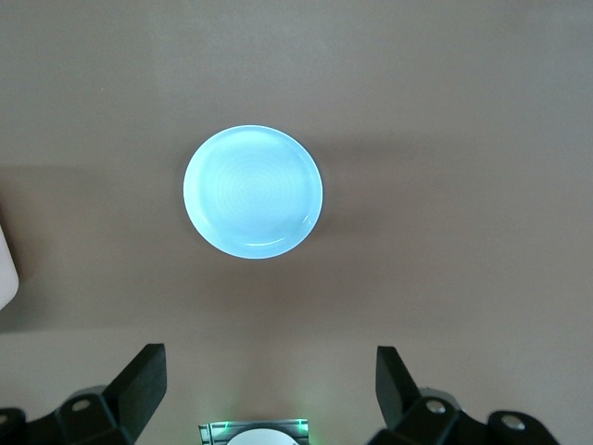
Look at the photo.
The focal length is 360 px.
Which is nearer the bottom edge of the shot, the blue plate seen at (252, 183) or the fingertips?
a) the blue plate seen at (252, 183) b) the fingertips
b
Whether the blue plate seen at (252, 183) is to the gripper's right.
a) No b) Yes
a
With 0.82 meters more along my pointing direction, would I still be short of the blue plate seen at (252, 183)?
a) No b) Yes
a
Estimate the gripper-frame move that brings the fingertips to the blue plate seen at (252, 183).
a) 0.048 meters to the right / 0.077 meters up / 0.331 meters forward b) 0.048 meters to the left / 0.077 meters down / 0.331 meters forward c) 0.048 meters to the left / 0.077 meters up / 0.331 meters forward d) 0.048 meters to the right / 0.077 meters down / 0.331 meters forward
c
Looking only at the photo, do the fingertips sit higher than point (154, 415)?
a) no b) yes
b
